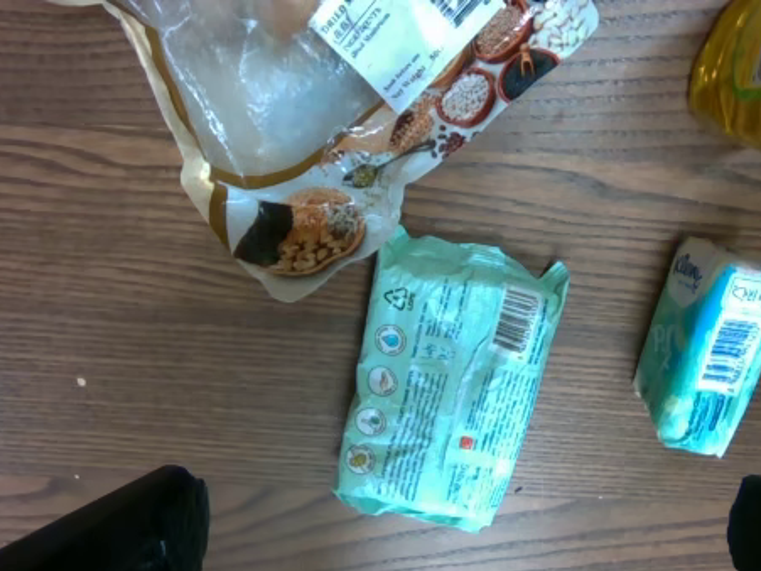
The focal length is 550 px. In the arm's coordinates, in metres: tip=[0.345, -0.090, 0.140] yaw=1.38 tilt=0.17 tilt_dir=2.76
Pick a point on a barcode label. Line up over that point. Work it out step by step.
Barcode label: pixel (520, 309)
Going straight down, the gripper lands at: (452, 300)
Offset right in the picture ≈ 0.027 m
Offset up in the picture ≈ -0.005 m
Picture right, in the arm's axes = (cos(yaw), sin(yaw)) = (cos(1.38), sin(1.38)) = (0.190, 0.982)
Picture up, in the arm's axes = (-sin(yaw), cos(yaw)) = (-0.982, 0.190)
Move = offset right * picture right + offset up * picture up = 0.027 * (0.190, 0.982) + (-0.005) * (-0.982, 0.190) = (0.010, 0.026) m
New position = tip + move = (0.345, -0.090) + (0.010, 0.026) = (0.355, -0.064) m
Length of the move = sqrt(0.010^2 + 0.026^2) = 0.028 m
Already lined up (within 0.02 m)? 0.028 >= 0.02, so no
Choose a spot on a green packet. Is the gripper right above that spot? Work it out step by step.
Green packet: pixel (464, 313)
Going straight down, the gripper lands at: (452, 300)
Offset right in the picture ≈ 0.005 m
Offset up in the picture ≈ -0.006 m
Picture right, in the arm's axes = (cos(yaw), sin(yaw)) = (cos(1.38), sin(1.38)) = (0.190, 0.982)
Picture up, in the arm's axes = (-sin(yaw), cos(yaw)) = (-0.982, 0.190)
Move = offset right * picture right + offset up * picture up = 0.005 * (0.190, 0.982) + (-0.006) * (-0.982, 0.190) = (0.007, 0.004) m
New position = tip + move = (0.345, -0.090) + (0.007, 0.004) = (0.352, -0.086) m
Length of the move = sqrt(0.007^2 + 0.004^2) = 0.008 m
Lined up (within 0.02 m)? 0.008 < 0.02, so yes
